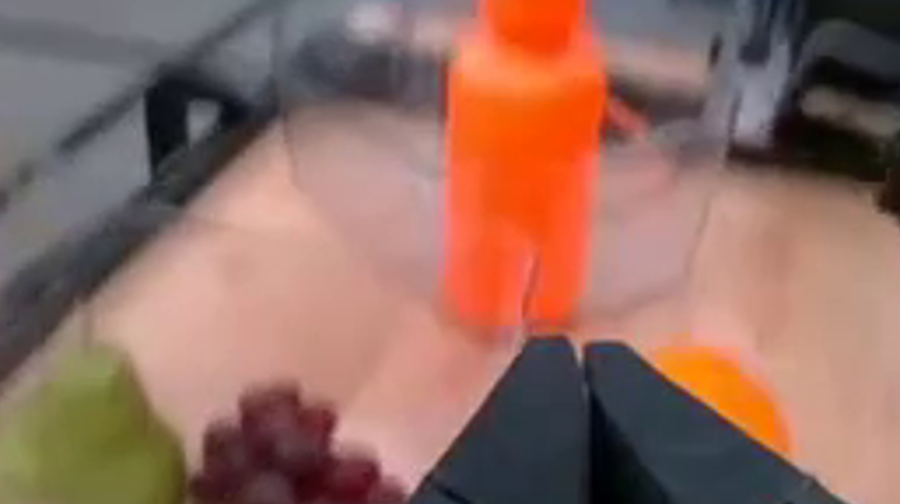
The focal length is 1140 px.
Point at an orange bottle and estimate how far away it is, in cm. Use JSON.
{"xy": [523, 120], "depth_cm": 49.9}
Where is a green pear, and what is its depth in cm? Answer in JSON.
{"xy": [71, 498], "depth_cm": 38.0}
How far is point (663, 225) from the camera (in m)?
0.583
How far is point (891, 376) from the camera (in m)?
0.543
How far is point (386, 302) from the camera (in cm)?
58.2
